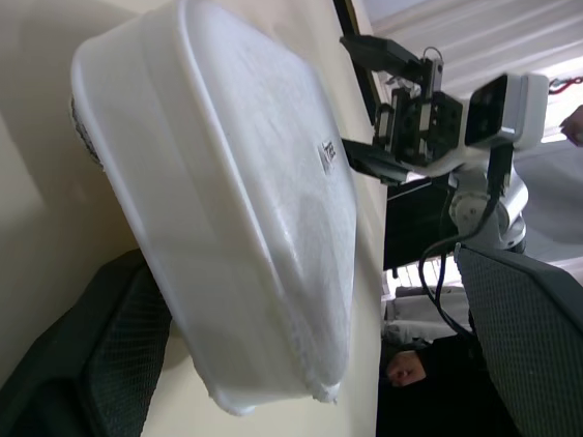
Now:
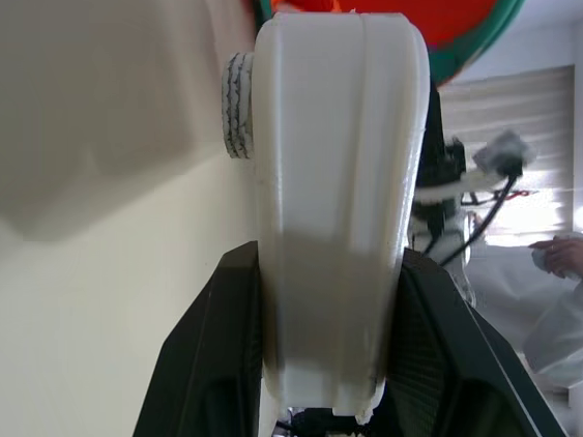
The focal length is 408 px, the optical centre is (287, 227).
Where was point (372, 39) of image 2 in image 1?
moved
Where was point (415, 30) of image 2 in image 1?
moved
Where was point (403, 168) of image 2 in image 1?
moved
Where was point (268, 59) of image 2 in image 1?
moved
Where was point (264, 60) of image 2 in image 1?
moved
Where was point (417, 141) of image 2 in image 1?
moved
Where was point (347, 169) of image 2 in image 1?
moved
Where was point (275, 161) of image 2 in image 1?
moved
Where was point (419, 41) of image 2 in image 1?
moved
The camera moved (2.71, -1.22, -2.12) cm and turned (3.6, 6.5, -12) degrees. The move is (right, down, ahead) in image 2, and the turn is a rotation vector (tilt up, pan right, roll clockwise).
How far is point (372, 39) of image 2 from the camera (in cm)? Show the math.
Same point in image 1: it moved, so can't triangulate
Depth by eye ≈ 6.9 cm
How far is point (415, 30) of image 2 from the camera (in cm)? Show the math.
Same point in image 1: it moved, so can't triangulate
Depth by eye ≈ 7.1 cm
